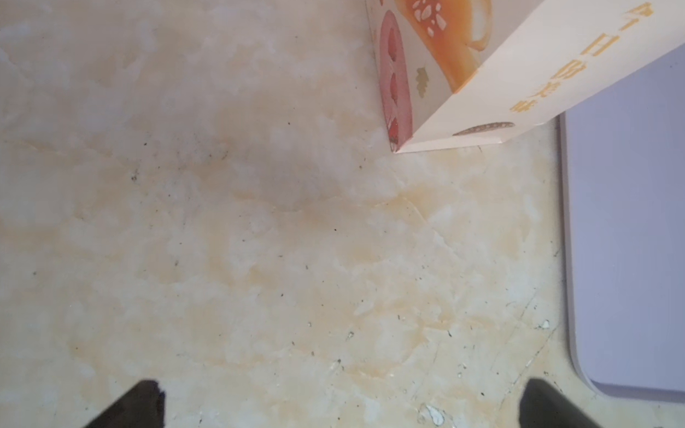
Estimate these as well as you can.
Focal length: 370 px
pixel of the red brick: Red brick not found.
pixel (17, 55) / the flat lilac tray at pixel (671, 238) distance: 57.1 centimeters.
range to pixel (383, 4): 28.4 centimeters.
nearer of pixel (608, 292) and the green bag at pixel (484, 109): Green bag not found.
